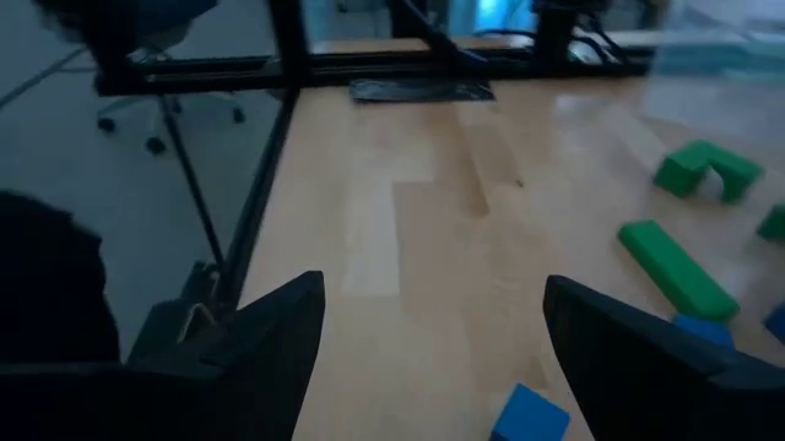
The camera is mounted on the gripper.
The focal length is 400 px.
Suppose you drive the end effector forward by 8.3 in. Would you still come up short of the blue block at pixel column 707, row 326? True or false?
false
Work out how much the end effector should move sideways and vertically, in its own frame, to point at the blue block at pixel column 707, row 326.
0.183 m to the right, 0.091 m down
